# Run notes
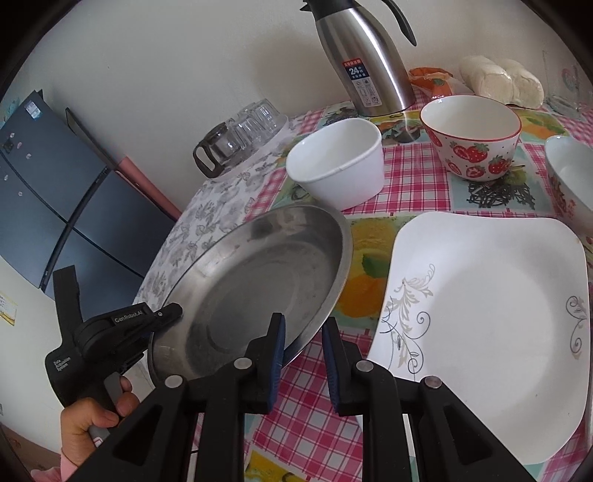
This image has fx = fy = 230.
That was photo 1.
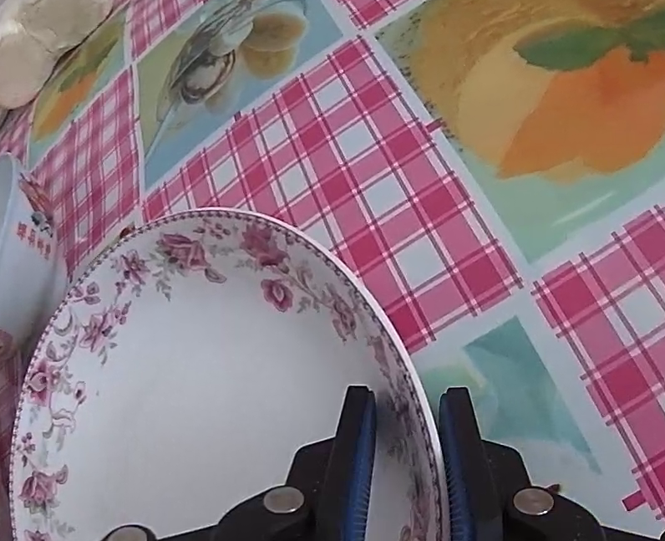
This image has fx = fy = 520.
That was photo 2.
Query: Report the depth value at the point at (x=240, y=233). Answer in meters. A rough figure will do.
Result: 0.15 meters.
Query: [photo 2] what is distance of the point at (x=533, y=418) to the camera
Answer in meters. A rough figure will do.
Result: 0.11 meters.
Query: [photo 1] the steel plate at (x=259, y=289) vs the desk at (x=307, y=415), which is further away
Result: The steel plate.
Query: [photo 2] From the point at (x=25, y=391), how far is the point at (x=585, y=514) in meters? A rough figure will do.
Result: 0.20 meters.
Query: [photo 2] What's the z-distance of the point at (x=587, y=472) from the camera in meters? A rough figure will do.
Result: 0.10 meters.
